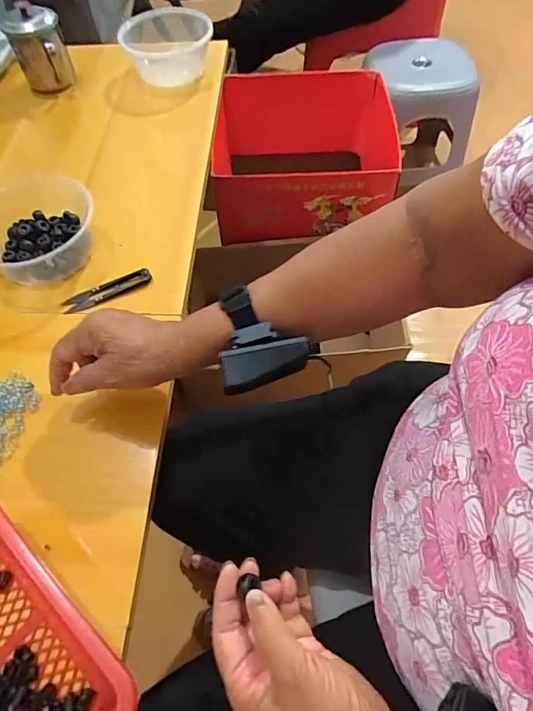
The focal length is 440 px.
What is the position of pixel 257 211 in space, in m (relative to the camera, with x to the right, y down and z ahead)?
(-0.019, -0.283, 0.889)

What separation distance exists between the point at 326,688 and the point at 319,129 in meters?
1.114

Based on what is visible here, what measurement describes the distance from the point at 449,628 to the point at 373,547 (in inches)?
3.78

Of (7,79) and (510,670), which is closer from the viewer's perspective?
(510,670)

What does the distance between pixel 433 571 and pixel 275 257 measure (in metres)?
0.764

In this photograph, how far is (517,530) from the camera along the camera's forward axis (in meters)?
0.200

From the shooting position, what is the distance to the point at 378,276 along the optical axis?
13.50 inches

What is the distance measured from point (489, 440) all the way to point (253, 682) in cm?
20.8

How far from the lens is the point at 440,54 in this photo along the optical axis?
1153 mm

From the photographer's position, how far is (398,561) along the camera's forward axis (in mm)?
308

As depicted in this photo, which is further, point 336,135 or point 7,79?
point 336,135

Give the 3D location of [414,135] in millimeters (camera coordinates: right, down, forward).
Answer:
(479, -708, 1471)

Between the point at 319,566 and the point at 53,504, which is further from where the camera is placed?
the point at 319,566

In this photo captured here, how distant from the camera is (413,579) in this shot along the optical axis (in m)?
0.290

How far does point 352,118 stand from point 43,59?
67.0 centimetres

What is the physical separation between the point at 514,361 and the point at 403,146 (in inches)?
58.48

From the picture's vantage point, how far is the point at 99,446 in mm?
406

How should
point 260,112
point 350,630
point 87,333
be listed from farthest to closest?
point 260,112, point 350,630, point 87,333

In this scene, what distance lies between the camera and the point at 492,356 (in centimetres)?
23.7

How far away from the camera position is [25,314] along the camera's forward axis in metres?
0.492

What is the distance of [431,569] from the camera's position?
0.274m

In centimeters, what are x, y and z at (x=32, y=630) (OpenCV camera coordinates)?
(-18.1, 21.3, 32.7)

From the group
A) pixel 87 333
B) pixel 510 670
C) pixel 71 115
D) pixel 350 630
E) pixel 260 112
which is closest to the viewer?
pixel 510 670
